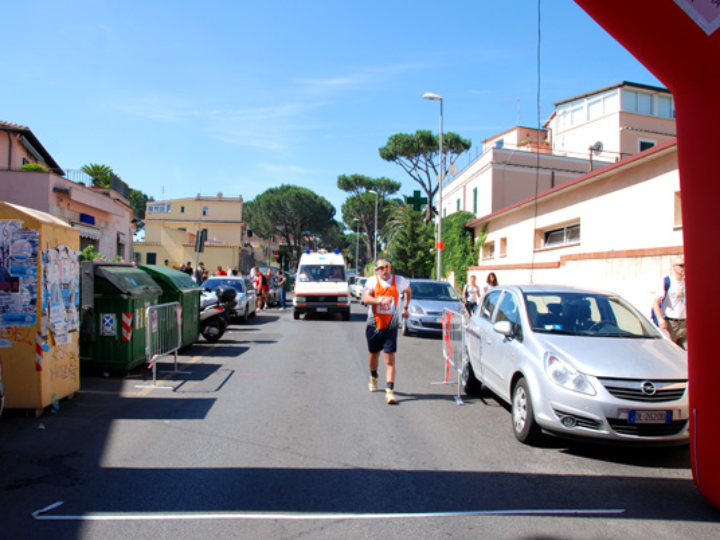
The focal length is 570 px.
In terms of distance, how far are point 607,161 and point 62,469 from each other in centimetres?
3188

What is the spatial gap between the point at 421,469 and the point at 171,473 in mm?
2125

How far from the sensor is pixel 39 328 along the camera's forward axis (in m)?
6.42

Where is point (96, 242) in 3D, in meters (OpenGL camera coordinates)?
(-10.78, 1.13, -23.13)

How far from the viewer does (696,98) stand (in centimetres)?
444

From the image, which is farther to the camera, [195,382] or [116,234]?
[116,234]

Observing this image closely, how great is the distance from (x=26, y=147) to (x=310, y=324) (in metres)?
16.1

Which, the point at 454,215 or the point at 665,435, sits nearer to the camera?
the point at 665,435

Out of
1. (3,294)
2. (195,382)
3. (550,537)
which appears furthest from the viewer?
(195,382)

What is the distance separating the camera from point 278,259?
4542 cm

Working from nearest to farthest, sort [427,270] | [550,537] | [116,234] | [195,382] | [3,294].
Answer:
[550,537], [3,294], [195,382], [116,234], [427,270]

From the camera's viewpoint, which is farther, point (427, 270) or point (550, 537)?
point (427, 270)

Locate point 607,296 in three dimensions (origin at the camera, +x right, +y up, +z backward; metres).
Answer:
(2.99, -0.32, -6.95)

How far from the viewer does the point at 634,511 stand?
421cm

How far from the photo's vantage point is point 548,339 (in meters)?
5.97

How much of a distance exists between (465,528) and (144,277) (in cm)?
779

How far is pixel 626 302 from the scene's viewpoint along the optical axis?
683cm

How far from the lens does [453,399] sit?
786 cm

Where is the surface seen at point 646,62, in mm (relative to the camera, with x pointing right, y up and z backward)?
(2324, 1683, -4678)

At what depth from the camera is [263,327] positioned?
1782cm

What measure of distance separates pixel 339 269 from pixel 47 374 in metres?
14.8

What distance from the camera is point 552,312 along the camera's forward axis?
21.8 ft

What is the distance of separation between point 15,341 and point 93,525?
3.47m
